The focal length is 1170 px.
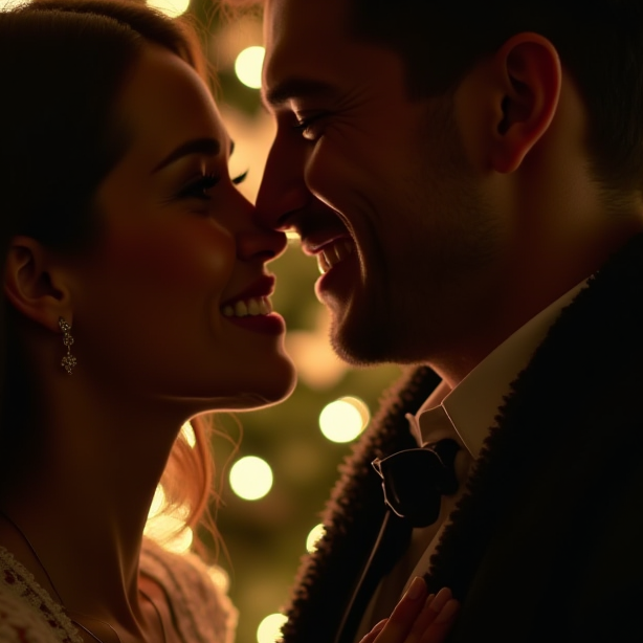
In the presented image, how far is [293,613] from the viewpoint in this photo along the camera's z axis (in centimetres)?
163

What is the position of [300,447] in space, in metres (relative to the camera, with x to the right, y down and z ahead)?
(-0.04, 0.25, 2.32)

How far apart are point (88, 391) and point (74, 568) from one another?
0.22m

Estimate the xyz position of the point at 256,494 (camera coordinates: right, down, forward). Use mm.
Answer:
(-127, 336, 2264)

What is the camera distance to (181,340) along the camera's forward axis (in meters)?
1.48

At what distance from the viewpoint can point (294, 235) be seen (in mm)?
1770

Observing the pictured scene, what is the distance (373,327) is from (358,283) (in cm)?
7

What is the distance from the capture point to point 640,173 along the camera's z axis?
63.8 inches

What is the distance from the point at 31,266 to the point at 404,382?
653mm

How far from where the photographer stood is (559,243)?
1542 mm

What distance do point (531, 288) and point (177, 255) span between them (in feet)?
1.51

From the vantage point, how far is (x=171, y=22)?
166 centimetres

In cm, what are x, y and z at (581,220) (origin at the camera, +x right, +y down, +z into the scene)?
(34, -13, 155)

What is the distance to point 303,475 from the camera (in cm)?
231

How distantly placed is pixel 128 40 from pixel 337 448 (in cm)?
106

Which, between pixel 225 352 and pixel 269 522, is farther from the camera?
pixel 269 522

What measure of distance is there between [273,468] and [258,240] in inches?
32.5

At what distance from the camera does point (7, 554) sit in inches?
51.8

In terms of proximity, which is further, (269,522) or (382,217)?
(269,522)

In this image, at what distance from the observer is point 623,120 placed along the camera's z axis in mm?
1585

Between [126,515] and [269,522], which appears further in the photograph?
[269,522]
